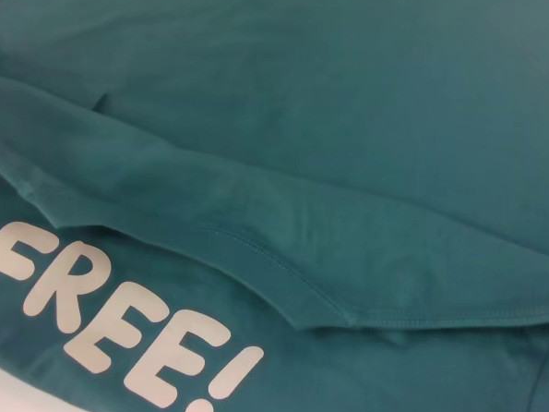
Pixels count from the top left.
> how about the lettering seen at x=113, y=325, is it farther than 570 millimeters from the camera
No
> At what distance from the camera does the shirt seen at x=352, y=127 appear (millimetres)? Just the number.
375
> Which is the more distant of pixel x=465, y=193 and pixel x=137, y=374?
pixel x=465, y=193
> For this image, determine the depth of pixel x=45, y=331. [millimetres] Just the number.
310
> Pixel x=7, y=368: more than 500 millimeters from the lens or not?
No
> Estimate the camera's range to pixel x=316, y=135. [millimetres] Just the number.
373
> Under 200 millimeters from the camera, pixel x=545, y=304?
No
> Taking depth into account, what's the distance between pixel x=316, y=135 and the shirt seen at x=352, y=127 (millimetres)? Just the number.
25
